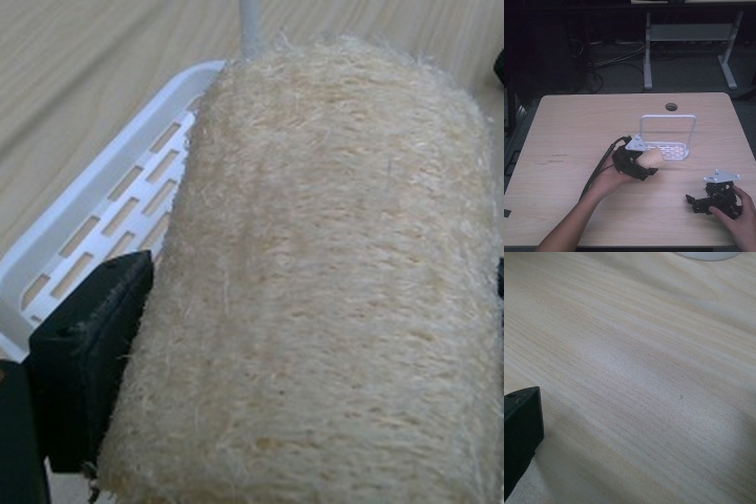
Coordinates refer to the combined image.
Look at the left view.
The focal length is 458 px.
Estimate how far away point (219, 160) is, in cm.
7.4
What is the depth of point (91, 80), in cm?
24.3
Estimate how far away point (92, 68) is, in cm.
24.9
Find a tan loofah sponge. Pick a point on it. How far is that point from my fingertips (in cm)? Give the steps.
Where the fingertips would meet: pixel (305, 282), depth ≈ 11.4 cm
Tan loofah sponge: pixel (326, 276), depth ≈ 6.0 cm
Ahead = object depth − fingertip depth = 6.0 − 11.4 = -5.4 cm
Right of the fingertips ≈ -0.2 cm
Down from the fingertips ≈ -0.4 cm
Straight-line distance = √(ahead² + right² + down²) = √((-5.4)² + (-0.2)² + (-0.4)²) = 5.4 cm
